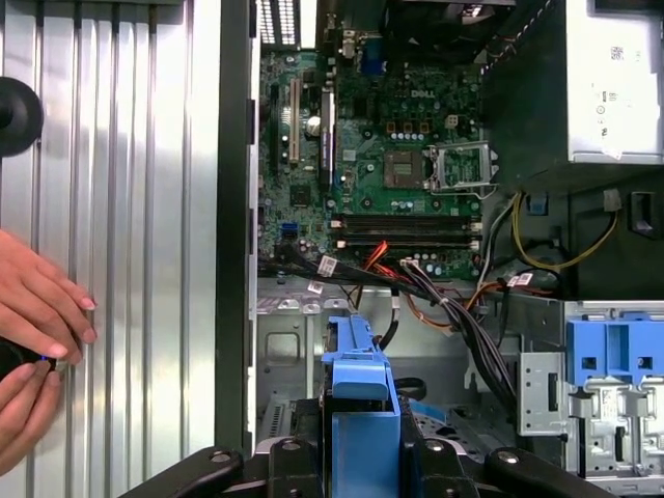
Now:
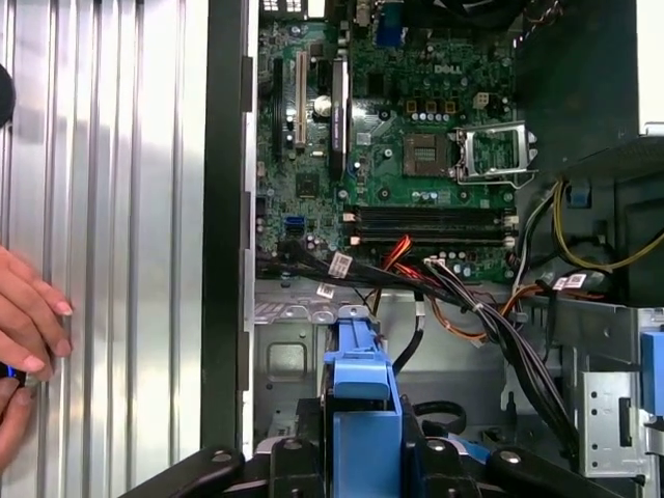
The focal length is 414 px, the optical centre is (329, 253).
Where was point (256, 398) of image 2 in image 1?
[256, 381]
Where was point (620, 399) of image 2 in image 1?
[549, 374]
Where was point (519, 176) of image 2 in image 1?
[485, 188]
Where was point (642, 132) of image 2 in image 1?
[571, 159]
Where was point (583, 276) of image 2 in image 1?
[530, 275]
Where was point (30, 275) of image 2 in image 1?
[57, 275]
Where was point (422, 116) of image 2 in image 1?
[400, 135]
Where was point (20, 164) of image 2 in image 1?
[48, 176]
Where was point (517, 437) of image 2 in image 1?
[481, 413]
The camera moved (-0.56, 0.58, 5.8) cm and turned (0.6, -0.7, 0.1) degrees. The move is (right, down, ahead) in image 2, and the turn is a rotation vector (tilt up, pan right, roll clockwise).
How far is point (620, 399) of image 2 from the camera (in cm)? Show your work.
Same point in image 1: (549, 374)
Lens distortion: small
Without the rotation = (549, 374) rotated by (-0.6, 0.7, -0.1) degrees = (556, 379)
Disparity in x = 556 − 620 = -64 px
Pixels from centre = 556 − 329 = 227 px
Depth = (focal length × move right − pixels from centre × move ahead) ÷ disparity = (414 × (-0.56) − 227 × 5.8) ÷ (-64) = (-231.84 − 1316.6) ÷ (-64) = -1548.44 ÷ (-64) = 24.2 cm
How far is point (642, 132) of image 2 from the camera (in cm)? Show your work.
Same point in image 1: (571, 159)
Lens distortion: small
Without the rotation = (571, 159) rotated by (-0.6, 0.7, -0.1) degrees = (577, 162)
Disparity in x = 577 − 642 = -65 px
Pixels from centre = 577 − 329 = 248 px
Depth = (focal length × move right − pixels from centre × move ahead) ÷ disparity = (414 × (-0.56) − 248 × 5.8) ÷ (-65) = (-231.84 − 1438.4) ÷ (-65) = -1670.24 ÷ (-65) = 25.7 cm
